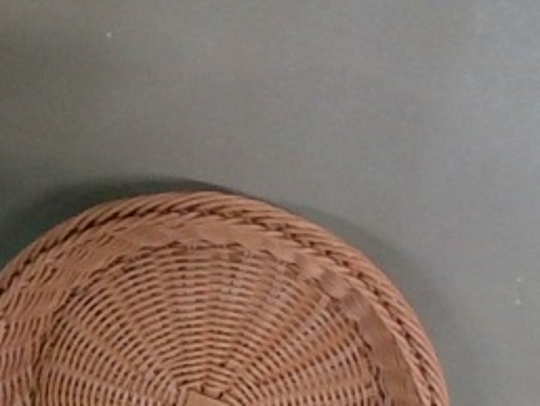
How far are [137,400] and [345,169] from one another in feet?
0.630

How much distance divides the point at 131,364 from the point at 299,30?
22.5cm

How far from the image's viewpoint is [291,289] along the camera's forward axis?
0.483m

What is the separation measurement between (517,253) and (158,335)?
223 mm

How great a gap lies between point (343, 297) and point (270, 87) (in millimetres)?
129

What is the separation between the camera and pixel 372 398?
49.4 centimetres

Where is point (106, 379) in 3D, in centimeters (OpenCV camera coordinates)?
(-10.1, 10.9, 50.5)

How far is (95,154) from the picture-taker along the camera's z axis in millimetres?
492

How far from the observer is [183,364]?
0.499 metres

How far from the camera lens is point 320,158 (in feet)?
1.587

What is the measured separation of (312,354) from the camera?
1.611ft

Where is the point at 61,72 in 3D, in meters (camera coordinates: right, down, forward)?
(-0.122, -0.076, 0.484)

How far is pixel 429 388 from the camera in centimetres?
44.8

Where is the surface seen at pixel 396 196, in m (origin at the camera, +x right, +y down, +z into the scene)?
(0.075, -0.003, 0.485)

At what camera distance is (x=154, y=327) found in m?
0.496

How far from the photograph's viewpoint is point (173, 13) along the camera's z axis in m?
0.473

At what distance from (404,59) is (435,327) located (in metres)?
0.164

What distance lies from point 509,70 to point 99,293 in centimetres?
27.6
